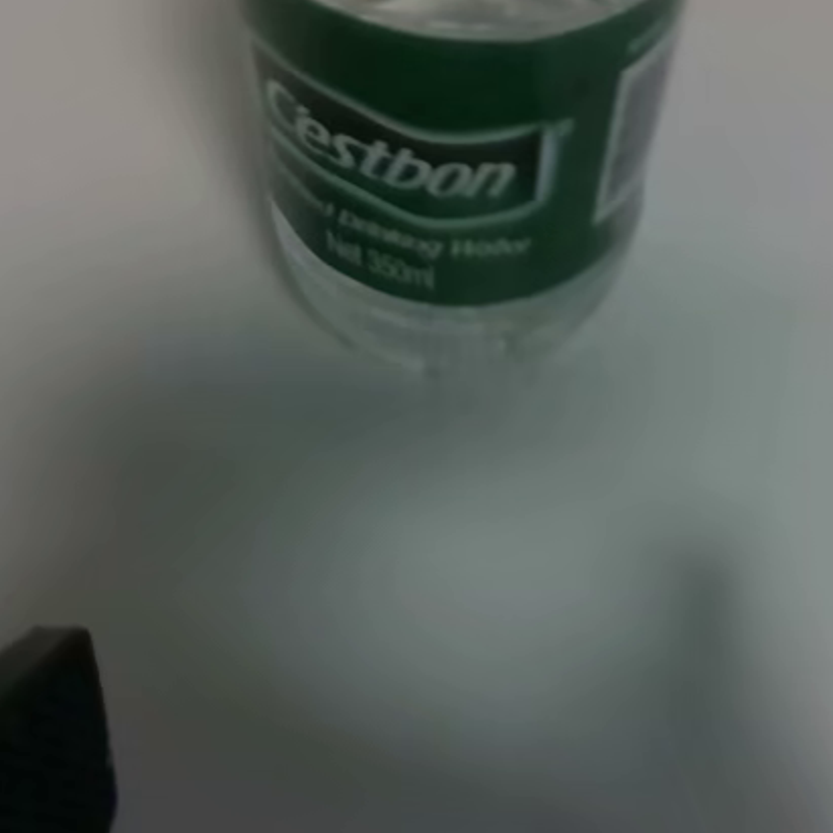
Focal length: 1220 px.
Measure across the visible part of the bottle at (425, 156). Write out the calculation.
Actual size ~ 5.2 cm
Opposite edges: (268, 156), (645, 156)
Apparent size = 645 - 268 = 377 px
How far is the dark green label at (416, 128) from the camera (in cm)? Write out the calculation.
Actual size ~ 5.2 cm
Opposite edges: (264, 119), (648, 142)
Apparent size = sqrt((648 - 264)**2 + (142 - 119)**2) = 385 px
Depth = focal length * actual size / apparent size = 1220 * 5.2 / 385 = 16.5 cm
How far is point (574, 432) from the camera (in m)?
0.198
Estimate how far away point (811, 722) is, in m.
0.177
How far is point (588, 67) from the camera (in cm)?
14.1
